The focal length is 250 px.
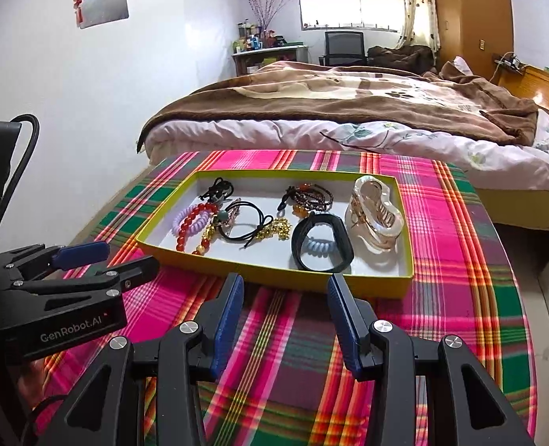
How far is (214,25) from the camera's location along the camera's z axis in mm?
1770

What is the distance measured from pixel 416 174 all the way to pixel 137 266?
0.375m

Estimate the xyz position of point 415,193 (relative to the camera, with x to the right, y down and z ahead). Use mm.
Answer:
(193, -40, 293)

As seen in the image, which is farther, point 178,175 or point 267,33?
point 267,33

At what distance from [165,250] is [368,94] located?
3.347 ft

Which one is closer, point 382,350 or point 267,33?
point 382,350

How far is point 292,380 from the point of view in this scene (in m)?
0.152

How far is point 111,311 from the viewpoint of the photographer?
0.092m

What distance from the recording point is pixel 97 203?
118.8 centimetres

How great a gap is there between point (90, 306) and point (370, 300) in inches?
7.91

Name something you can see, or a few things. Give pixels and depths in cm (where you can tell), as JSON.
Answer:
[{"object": "black band", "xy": [323, 244]}, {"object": "tray", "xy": [277, 272], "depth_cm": 19.8}]

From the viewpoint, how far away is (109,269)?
0.393ft

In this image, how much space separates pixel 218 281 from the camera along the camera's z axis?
233mm

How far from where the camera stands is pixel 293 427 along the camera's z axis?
4.88 inches

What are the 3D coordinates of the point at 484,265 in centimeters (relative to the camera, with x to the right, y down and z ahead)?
(22.6, 4.7, 18.8)

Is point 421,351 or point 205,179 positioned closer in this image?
point 421,351

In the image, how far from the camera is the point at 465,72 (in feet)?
3.820

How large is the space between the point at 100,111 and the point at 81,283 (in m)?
1.510
